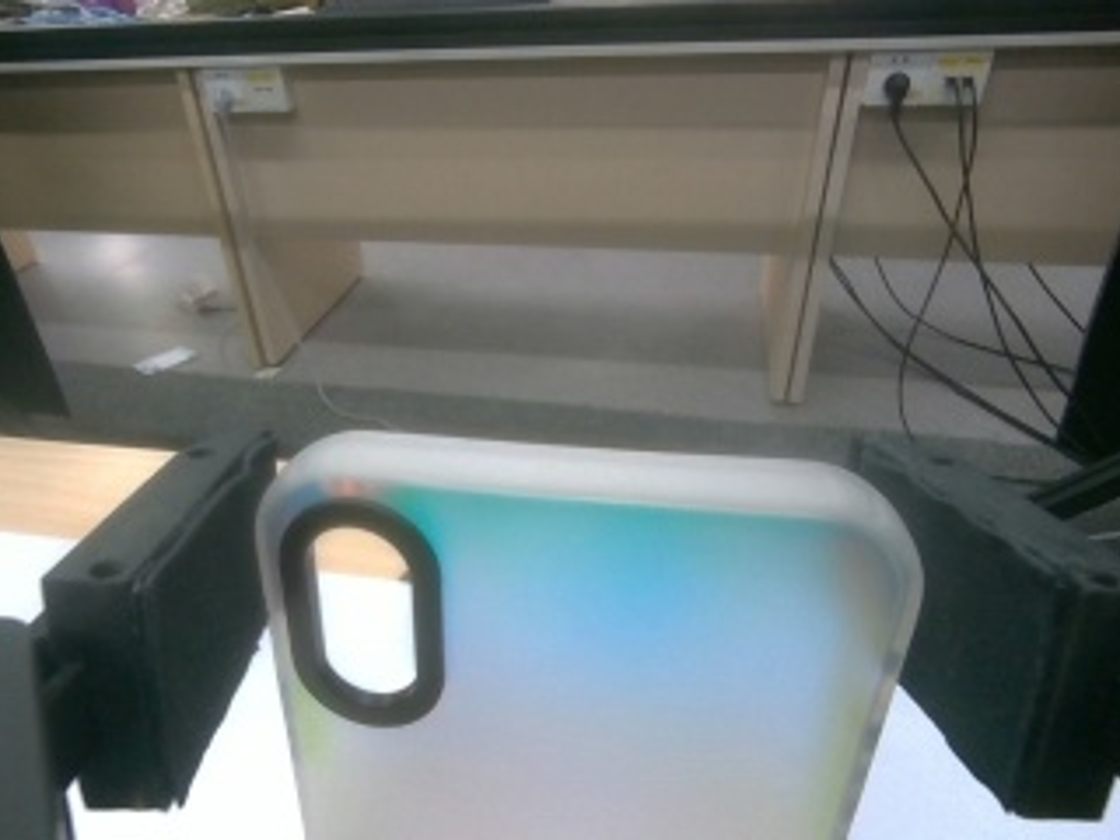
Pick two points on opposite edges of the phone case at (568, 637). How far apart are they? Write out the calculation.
Actual size ≈ 6.9 cm
Endpoints: (274, 637), (908, 637)
Size in the image = 908 - 274 = 634 px
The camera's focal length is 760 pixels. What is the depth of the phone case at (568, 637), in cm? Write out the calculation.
Depth = focal length * actual size / size in the image = 760 * 6.9 / 634 = 8.3 cm
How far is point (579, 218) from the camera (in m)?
1.52
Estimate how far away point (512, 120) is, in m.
1.43
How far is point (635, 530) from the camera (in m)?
0.08
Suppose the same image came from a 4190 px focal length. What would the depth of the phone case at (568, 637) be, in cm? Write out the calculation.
Depth = focal length * actual size / size in the image = 4190 * 6.9 / 634 = 45.6 cm
